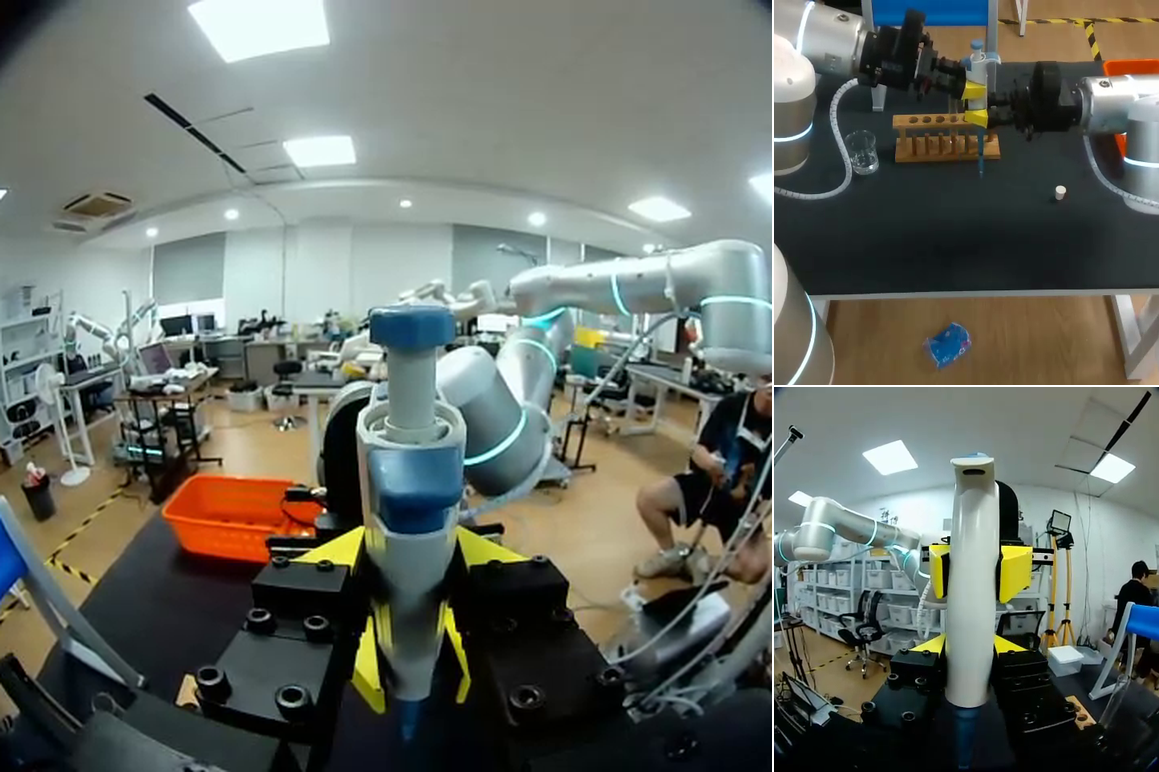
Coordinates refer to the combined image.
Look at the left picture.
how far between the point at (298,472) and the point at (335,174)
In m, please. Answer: around 3.07 meters
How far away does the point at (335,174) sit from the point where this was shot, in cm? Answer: around 322 centimeters
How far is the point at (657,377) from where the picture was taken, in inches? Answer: around 98 inches
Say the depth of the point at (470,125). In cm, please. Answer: around 207 centimeters
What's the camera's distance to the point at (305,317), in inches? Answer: around 202 inches
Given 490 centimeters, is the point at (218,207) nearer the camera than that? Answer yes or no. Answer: yes
